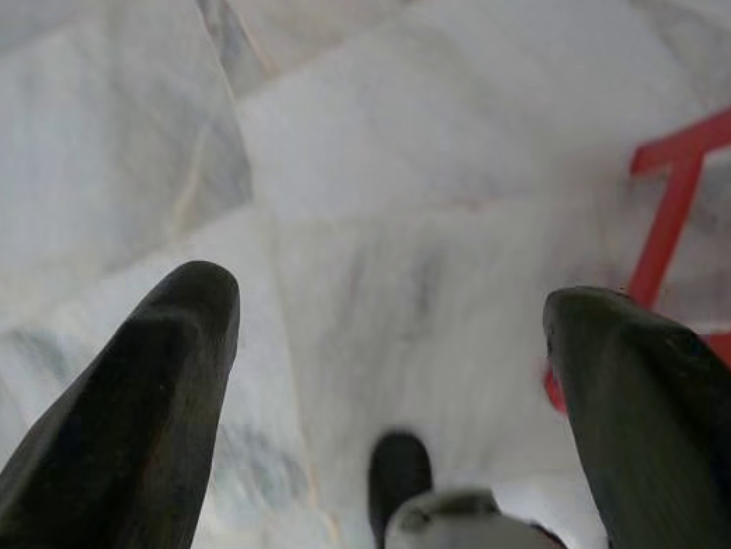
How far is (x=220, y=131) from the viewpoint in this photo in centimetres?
69.0

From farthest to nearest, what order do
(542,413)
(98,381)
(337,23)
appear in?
1. (337,23)
2. (542,413)
3. (98,381)

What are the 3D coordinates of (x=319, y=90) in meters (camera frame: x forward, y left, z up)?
(0.697, 0.058, 0.227)

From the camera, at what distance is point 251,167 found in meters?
0.683

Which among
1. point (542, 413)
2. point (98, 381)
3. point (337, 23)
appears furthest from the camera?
point (337, 23)

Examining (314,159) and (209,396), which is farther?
(314,159)

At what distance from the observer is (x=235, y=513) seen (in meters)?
0.628

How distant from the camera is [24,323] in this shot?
2.179 feet

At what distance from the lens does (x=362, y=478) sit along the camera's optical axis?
0.632 meters

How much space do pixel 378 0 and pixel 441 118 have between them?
0.582 feet

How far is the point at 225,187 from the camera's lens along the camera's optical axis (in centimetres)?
68.0

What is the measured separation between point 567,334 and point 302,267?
0.582 metres

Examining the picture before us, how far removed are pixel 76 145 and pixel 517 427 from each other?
0.629 m

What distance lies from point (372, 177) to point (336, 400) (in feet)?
0.870

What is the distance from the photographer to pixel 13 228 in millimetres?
680

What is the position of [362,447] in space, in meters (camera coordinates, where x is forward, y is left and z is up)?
(0.637, 0.004, -0.194)

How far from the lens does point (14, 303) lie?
667 millimetres

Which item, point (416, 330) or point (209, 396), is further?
point (416, 330)

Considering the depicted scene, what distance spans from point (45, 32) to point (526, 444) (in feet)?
2.629

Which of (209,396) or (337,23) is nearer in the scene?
(209,396)

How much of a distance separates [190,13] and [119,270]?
0.342m

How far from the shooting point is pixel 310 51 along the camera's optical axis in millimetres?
704

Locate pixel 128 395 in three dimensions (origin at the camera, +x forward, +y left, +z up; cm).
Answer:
(6.2, 2.6, -1.3)
